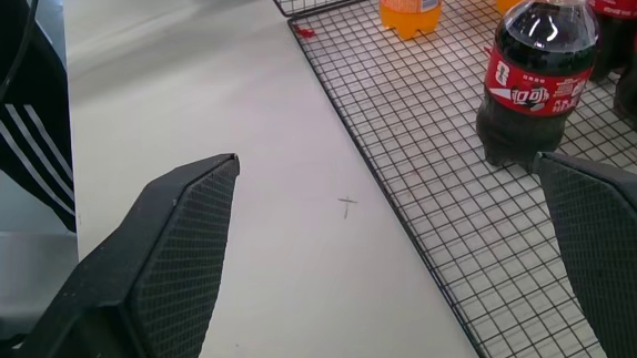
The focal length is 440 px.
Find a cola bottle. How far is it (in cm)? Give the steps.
Pixel: (541, 62)
Edges: (493, 43), (593, 67)
Size in the image = sqrt((593 - 493)^2 + (67 - 43)^2) = 103 px
Real size ≈ 5.9 cm
Depth = focal length * real size / size in the image = 440 * 5.9 / 103 = 25.2 cm
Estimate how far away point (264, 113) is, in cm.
38.2
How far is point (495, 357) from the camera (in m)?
0.241
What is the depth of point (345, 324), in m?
0.259
